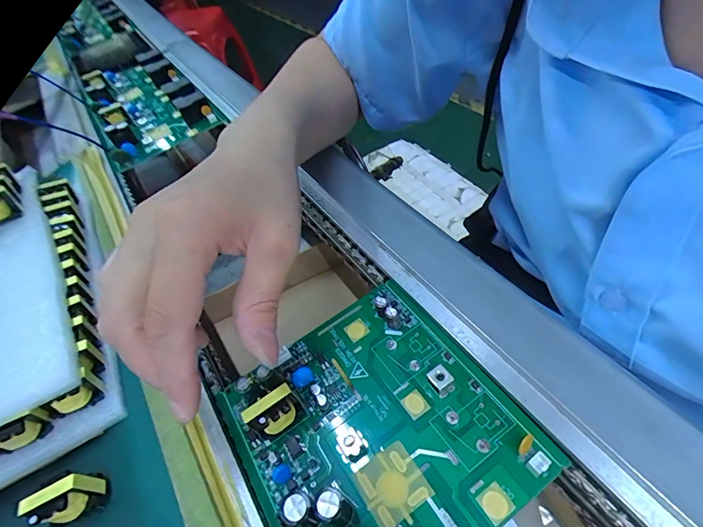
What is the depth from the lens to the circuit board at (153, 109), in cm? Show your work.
Edge pixels: (115, 166), (226, 119)
Actual size across the view ~ 14.3 cm
Size in pixels = sqrt((226 - 115)**2 + (166 - 119)**2) = 121 px
Focal length ~ 390 px
Distance = focal length * actual size / size in pixels = 390 * 14.3 / 121 = 46.1 cm
